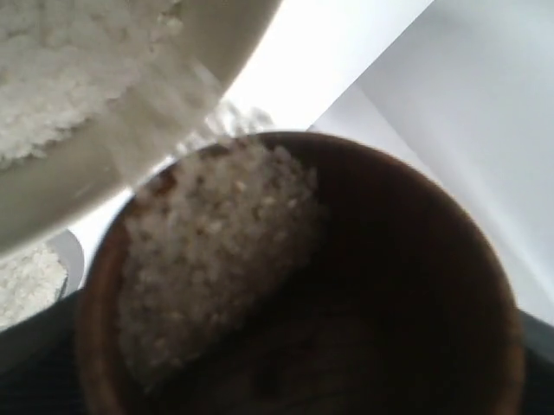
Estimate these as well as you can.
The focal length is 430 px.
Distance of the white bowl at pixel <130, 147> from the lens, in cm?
11.9 centimetres

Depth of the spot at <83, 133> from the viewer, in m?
0.114 metres

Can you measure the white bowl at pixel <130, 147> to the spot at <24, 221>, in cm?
3.2 centimetres

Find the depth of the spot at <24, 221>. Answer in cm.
10.6 centimetres

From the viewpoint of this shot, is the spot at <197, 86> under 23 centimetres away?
yes

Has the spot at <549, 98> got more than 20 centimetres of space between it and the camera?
yes

